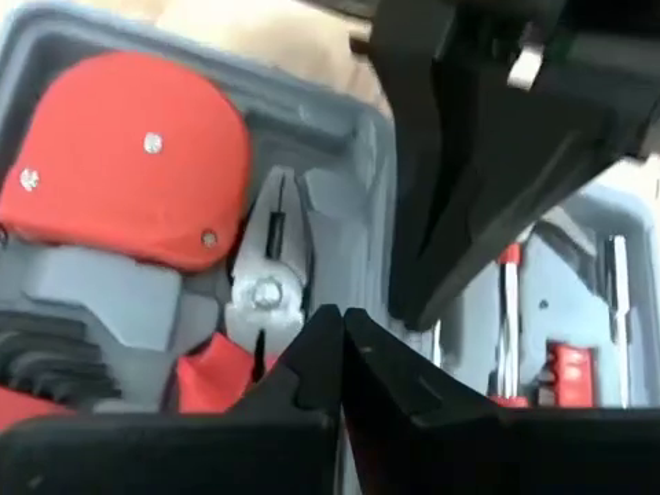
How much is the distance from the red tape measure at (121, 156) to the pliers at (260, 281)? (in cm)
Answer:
Around 5.8cm.
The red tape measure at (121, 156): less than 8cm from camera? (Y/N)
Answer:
N.
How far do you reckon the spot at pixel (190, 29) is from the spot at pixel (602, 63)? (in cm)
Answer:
Around 15.1cm.
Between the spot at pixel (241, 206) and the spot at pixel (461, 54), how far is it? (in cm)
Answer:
Around 7.9cm.
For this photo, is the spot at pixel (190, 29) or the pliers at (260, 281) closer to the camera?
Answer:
The pliers at (260, 281).
